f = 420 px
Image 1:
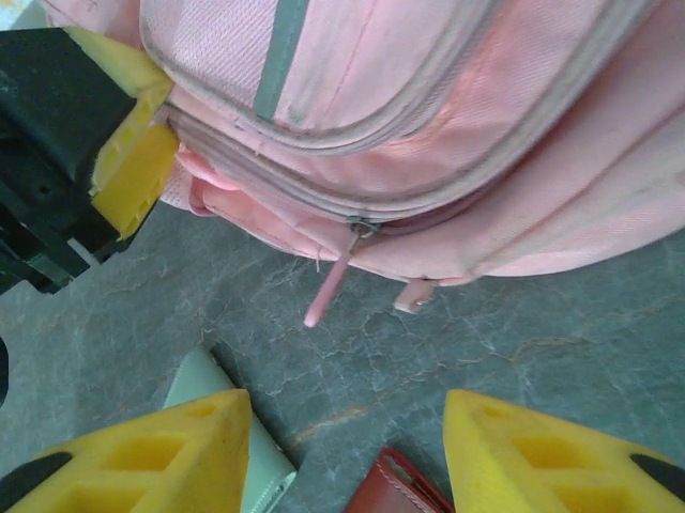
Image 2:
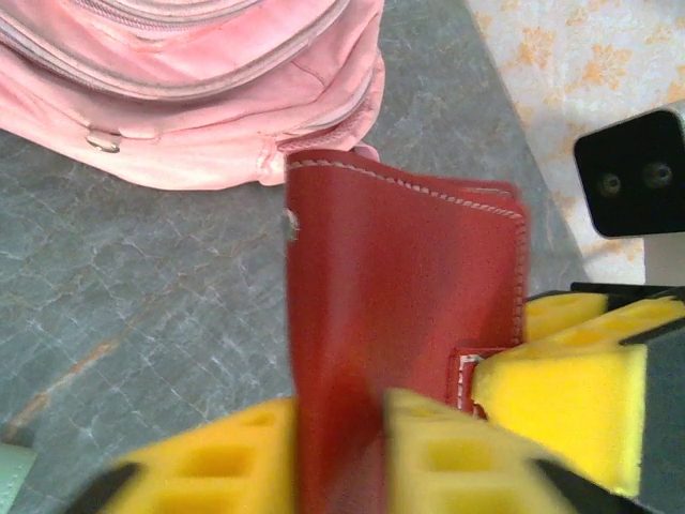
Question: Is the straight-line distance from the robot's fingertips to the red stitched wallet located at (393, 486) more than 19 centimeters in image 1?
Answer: no

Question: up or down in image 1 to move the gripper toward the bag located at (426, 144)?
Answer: up

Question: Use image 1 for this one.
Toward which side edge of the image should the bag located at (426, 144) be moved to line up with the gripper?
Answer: left

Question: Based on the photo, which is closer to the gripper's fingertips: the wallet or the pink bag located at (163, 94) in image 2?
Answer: the wallet

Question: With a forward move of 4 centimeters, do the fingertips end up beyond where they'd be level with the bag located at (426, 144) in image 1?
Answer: no

